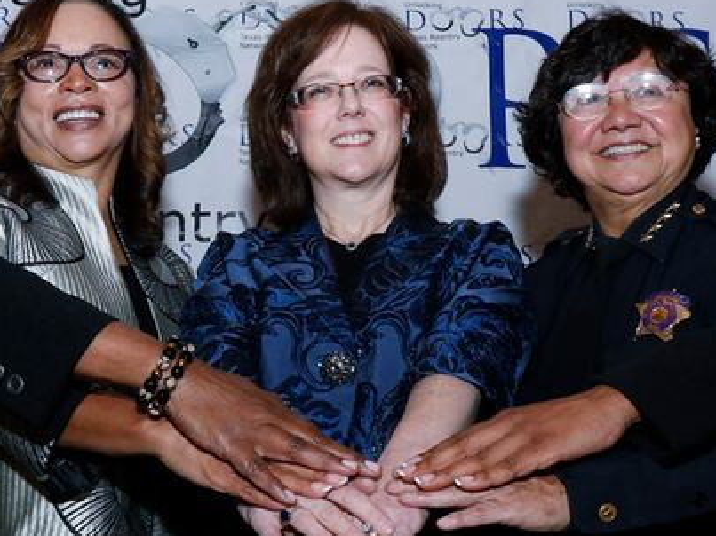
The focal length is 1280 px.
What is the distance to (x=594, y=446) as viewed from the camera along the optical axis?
1631 mm

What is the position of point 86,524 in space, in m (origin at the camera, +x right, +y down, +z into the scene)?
(-0.38, 0.36, 1.80)

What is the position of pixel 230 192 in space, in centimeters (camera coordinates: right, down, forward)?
(-31, -18, 311)

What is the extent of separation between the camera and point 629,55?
2.20 m

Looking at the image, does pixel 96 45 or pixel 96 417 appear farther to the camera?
pixel 96 45

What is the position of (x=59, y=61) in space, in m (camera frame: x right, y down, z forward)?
(-0.53, -0.37, 2.29)

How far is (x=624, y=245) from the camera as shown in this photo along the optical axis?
206cm

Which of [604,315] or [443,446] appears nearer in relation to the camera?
[443,446]

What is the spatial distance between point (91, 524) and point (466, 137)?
163 centimetres

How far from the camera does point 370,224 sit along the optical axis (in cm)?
207

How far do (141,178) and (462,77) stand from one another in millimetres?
1035

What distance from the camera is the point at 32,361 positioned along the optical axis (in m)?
1.57

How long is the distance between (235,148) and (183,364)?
1.53 metres

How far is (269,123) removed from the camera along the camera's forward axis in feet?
7.10

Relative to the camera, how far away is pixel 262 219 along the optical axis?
2198 millimetres

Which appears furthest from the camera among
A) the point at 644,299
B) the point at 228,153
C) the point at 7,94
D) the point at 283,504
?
the point at 228,153

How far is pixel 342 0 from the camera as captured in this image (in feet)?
7.15

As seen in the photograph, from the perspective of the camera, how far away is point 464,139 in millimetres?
3139

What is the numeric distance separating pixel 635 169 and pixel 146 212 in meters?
0.90

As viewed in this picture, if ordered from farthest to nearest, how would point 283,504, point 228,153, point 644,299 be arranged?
point 228,153 → point 644,299 → point 283,504

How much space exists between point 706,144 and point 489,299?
613 mm

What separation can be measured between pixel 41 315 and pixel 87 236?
0.55m

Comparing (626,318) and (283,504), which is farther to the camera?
(626,318)
